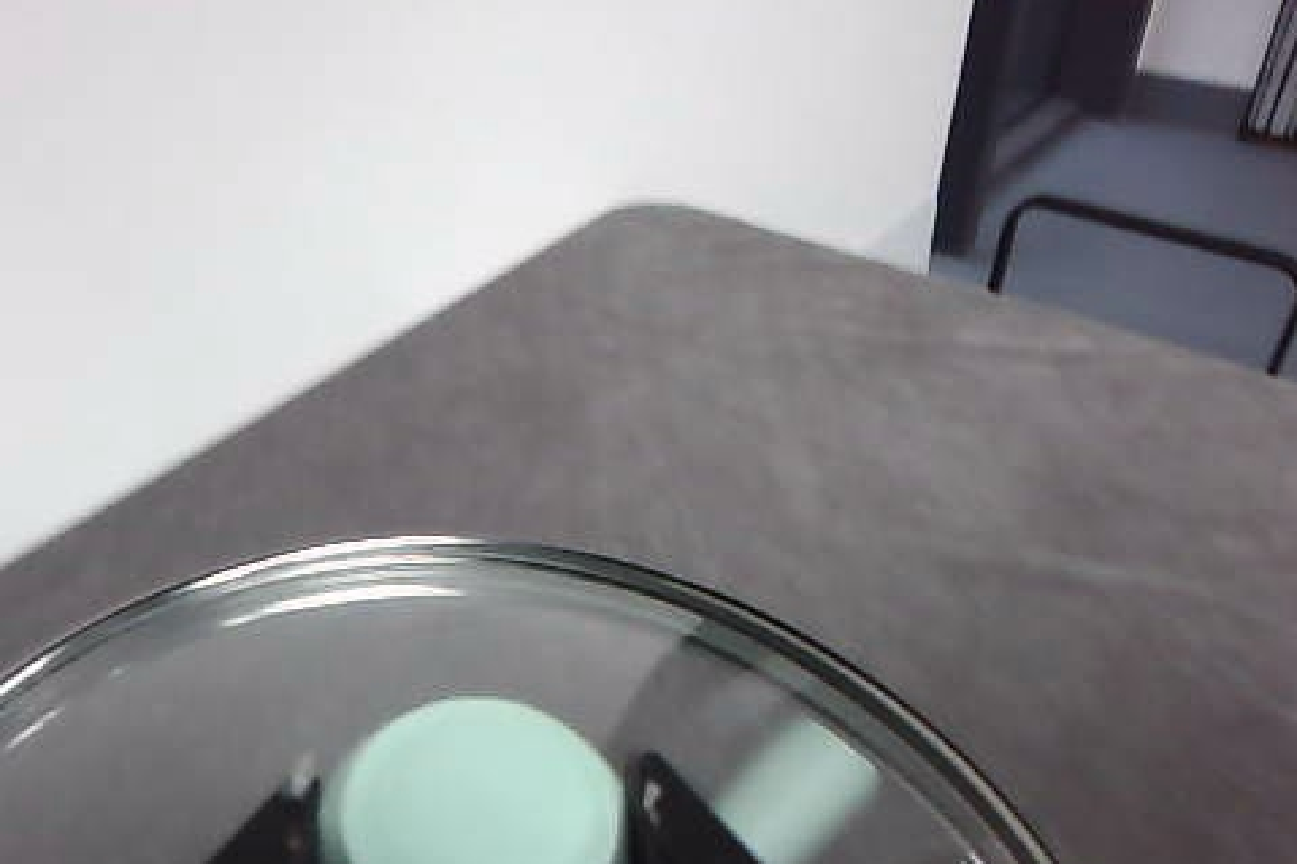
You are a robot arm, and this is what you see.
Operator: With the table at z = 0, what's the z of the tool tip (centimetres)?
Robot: about 30.5 cm
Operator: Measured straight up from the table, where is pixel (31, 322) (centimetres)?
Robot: about 11.3 cm
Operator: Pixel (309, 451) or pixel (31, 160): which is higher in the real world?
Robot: pixel (31, 160)
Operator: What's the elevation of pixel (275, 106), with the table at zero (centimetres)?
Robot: about 16.6 cm
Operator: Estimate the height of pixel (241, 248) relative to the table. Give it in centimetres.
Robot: about 10.0 cm
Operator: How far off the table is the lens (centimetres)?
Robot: about 40.6 cm
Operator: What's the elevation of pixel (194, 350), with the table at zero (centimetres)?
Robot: about 5.7 cm
